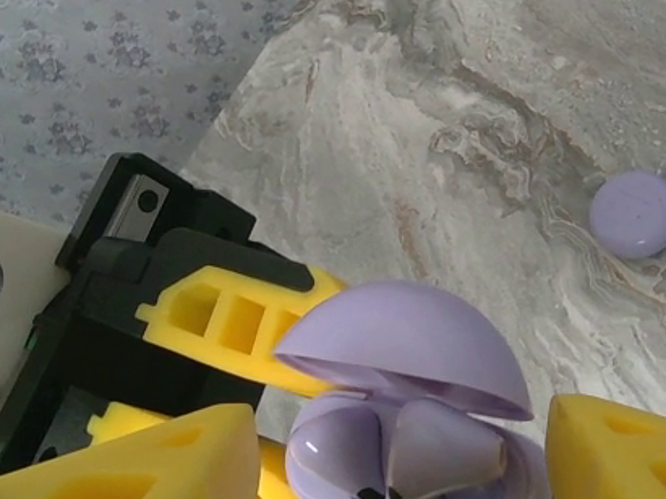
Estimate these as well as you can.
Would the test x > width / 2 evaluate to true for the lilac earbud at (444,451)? yes
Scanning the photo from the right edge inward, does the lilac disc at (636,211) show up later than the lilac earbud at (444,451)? no
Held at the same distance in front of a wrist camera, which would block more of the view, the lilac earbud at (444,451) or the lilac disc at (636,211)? the lilac disc
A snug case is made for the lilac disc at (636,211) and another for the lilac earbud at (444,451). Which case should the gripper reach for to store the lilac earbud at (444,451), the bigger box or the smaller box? the smaller box
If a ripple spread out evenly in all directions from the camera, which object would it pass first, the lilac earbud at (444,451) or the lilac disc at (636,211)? the lilac earbud
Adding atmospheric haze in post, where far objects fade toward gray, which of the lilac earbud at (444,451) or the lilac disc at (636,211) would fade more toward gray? the lilac disc
